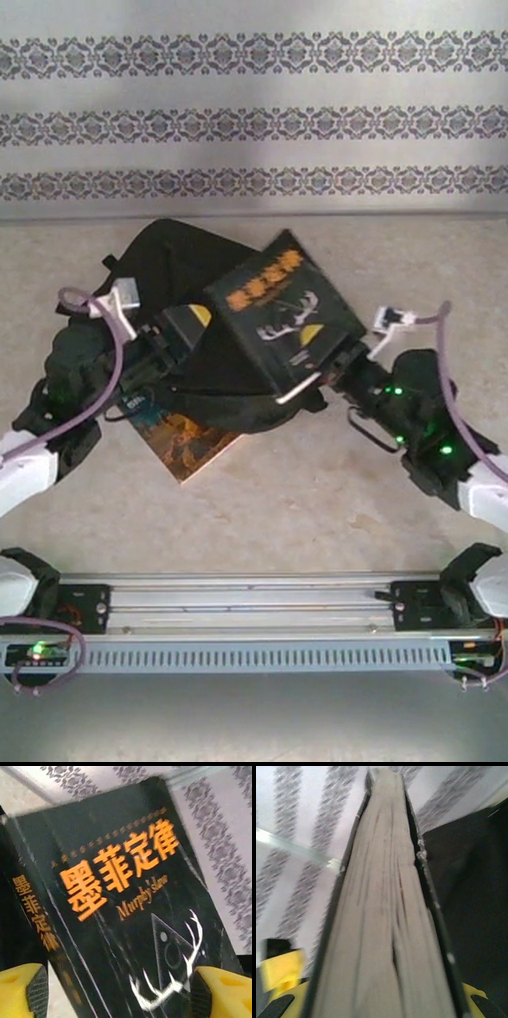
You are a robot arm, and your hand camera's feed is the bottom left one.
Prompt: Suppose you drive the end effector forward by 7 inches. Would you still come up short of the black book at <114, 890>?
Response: no

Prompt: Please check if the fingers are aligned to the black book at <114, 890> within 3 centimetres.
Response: yes

